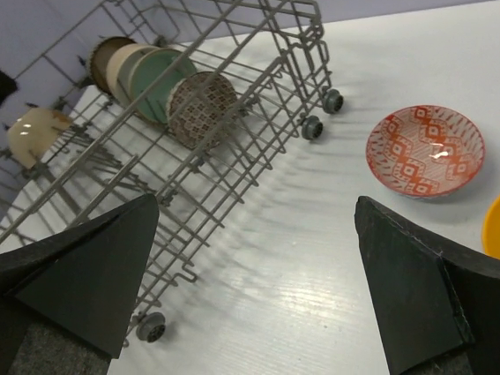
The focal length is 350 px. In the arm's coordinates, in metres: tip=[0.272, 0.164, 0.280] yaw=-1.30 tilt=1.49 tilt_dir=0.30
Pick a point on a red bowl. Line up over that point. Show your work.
Red bowl: at (425, 151)
Where the gripper would land: (362, 319)
Error right in the picture ≈ 0.104 m
Error up in the picture ≈ 0.180 m
Picture right, in the arm's axes = (cos(yaw), sin(yaw)) = (cos(-1.30), sin(-1.30)) = (0.267, -0.964)
Picture up, in the arm's axes = (-sin(yaw), cos(yaw)) = (0.964, 0.267)
Move = error right · picture right + error up · picture up = 0.104 · (0.267, -0.964) + 0.180 · (0.964, 0.267) = (0.201, -0.052) m
Goal = tip + move = (0.272, 0.164) + (0.201, -0.052) = (0.473, 0.112) m
Length of the move = √(0.201² + (-0.052)²) = 0.208 m
Already lined up (within 0.02 m)? 0.208 ≥ 0.02, so no
